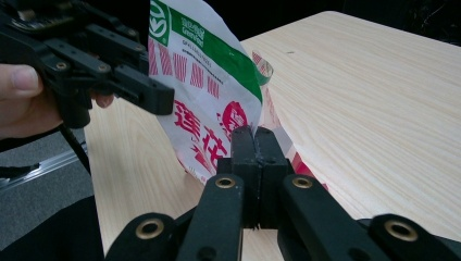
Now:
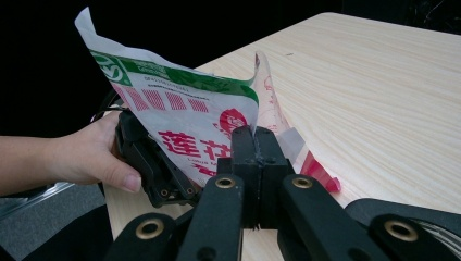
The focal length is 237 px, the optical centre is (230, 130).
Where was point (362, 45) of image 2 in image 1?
[364, 48]
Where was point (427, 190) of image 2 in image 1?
[421, 205]
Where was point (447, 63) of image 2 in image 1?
[446, 75]
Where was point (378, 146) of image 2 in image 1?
[375, 155]
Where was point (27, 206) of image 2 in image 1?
[9, 187]
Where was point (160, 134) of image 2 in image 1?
moved
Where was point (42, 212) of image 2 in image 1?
[25, 194]
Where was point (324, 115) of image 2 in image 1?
[323, 120]
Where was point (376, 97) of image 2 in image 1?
[376, 104]
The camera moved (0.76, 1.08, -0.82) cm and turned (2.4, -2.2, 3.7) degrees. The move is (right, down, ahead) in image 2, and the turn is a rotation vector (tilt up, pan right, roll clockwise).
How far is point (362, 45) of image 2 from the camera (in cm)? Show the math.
Match in image 1: (364, 48)
Lens distortion: small
Corrected for the turn = (364, 48) rotated by (-2.4, 2.2, -3.7) degrees = (369, 48)
Shift in x = 369 - 362 = 7 px, too small to triangulate
Estimated depth ≈ 43.4 cm
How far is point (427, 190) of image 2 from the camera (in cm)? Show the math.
Match in image 1: (421, 205)
Lens distortion: small
Corrected for the turn = (421, 205) rotated by (-2.4, 2.2, -3.7) degrees = (444, 205)
Shift in x = 444 - 427 = 17 px
Pixels from centre = 444 - 230 = 214 px
Depth = (focal length × move right - pixels from centre × move ahead) / shift = (237 × 0.76 - 214 × (-0.82)) / 17 = (180.12 - (-175.48)) / 17 = 355.6 / 17 = 20.9 cm
